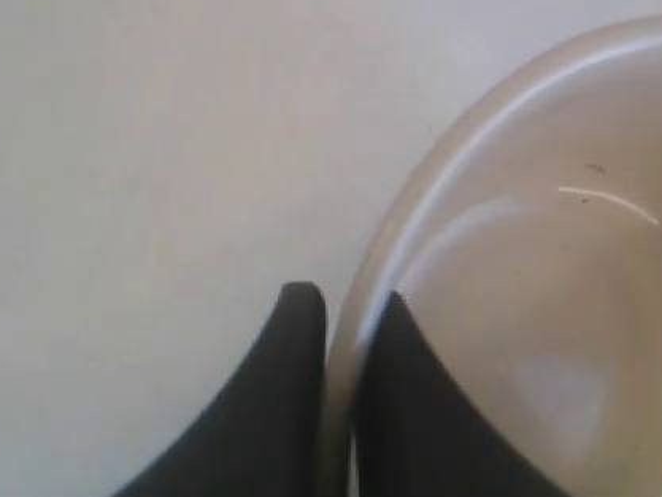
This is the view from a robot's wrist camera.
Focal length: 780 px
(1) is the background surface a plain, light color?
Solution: yes, it's a plain pale greyish surface.
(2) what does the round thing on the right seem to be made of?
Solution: it looks like smooth, shiny plastic or glazed ceramic, but it's hard to say which.
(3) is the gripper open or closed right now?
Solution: it looks nearly closed, with the two dark fingertips pinched around the rim.
(4) Is the surface at (264, 454) located more distant from the camera compared to the surface at (103, 213)?
Solution: no
(5) Using depth, how far is the surface at (0, 170) from the surface at (75, 269) (millimetres)? Answer in a sentence.
Solution: I get 23 millimetres.
(6) Calculate the distance from the bowl near (642, 300) to the surface at (246, 162). (Unit: millimetres) Tell me briefly.
Solution: Roughly 86 millimetres.
